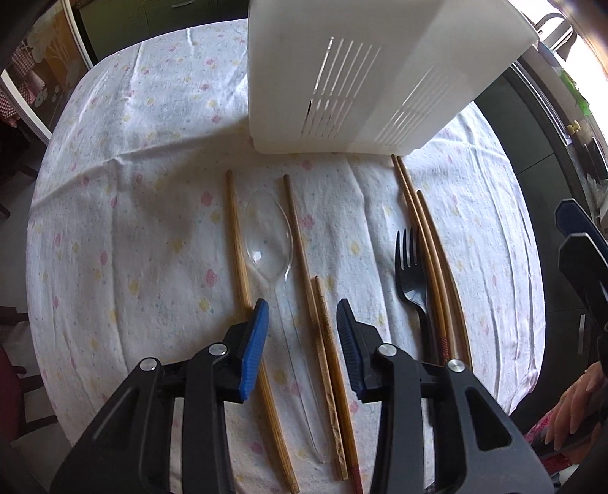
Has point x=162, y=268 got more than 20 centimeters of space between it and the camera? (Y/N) N
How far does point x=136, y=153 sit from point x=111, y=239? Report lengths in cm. The distance is about 6.8 centimeters.
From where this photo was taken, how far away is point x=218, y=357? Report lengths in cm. 7.2 centimeters, roughly.
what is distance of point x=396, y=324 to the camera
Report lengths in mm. Roughly 143 millimeters.
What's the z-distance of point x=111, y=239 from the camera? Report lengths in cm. Estimated at 12.0 centimeters.
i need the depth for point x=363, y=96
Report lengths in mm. Close to 101 millimeters.
